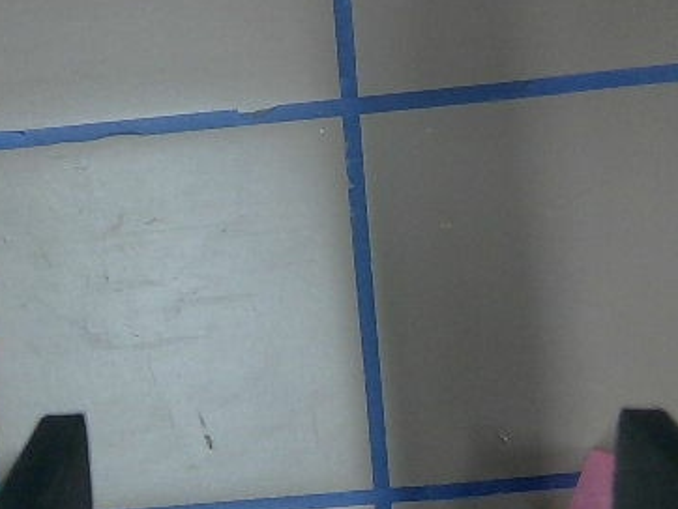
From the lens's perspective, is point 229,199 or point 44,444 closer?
point 44,444

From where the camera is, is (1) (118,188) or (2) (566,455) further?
(2) (566,455)

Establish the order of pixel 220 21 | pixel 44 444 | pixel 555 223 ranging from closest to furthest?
pixel 44 444, pixel 220 21, pixel 555 223

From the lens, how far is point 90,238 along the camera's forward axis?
50.3cm

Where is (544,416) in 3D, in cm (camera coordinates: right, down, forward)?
(12.2, 9.6, 53.5)

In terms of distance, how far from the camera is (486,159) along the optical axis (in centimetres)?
50.1

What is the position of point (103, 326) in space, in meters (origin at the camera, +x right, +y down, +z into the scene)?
(-0.139, 0.043, 0.515)

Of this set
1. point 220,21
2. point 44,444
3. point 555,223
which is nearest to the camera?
point 44,444

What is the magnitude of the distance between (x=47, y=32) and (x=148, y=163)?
92 millimetres

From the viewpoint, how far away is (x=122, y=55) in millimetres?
481

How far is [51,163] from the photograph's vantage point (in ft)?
1.617

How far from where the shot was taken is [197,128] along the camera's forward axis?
1.611 feet

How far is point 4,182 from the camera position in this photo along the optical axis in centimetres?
49.4

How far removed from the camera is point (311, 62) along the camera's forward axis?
1.592ft

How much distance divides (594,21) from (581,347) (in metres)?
0.187

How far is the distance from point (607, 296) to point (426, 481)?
15.5 cm

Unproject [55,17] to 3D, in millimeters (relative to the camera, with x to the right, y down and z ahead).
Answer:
(-158, -132, 475)

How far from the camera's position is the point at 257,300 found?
51.5cm

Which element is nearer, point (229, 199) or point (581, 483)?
point (229, 199)

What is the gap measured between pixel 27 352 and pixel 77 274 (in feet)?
0.191

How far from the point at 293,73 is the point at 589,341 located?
23.3 centimetres

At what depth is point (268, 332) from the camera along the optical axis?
0.519 m

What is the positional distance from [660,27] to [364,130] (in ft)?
0.563
